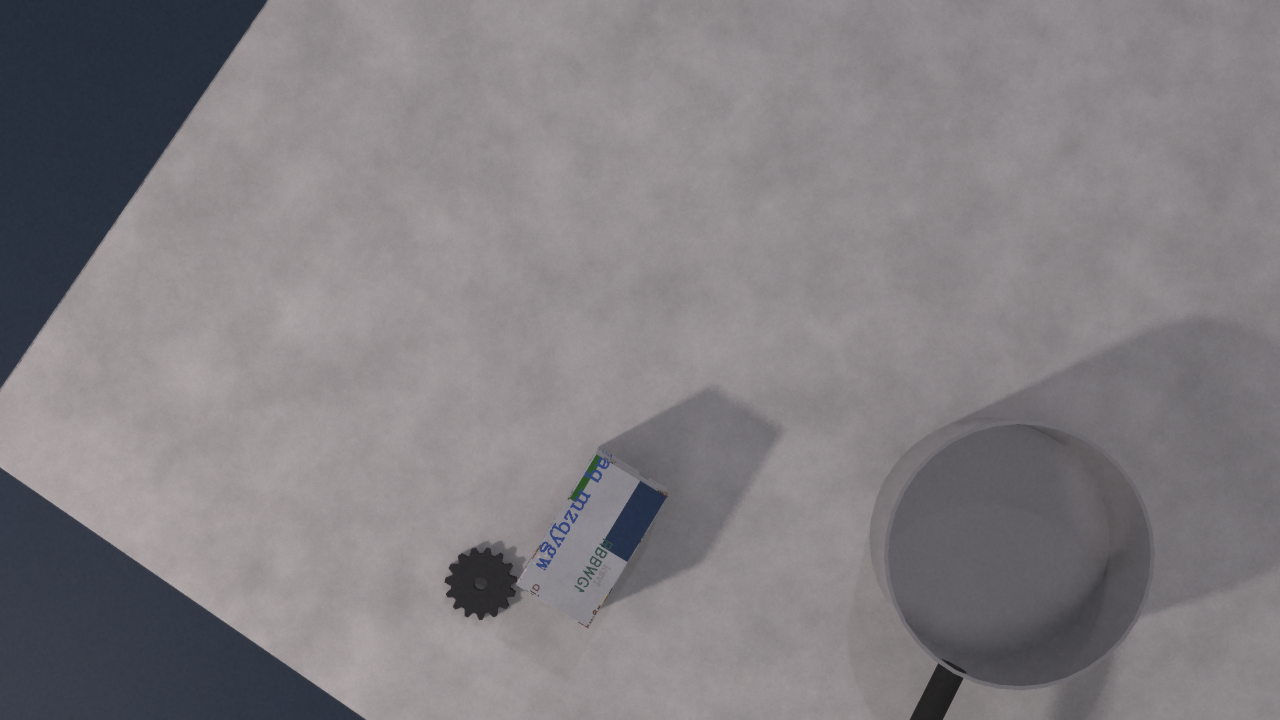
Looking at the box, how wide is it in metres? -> 0.06
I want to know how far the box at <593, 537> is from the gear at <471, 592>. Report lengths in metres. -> 0.13
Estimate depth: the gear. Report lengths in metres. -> 1.51
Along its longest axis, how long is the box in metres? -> 0.12
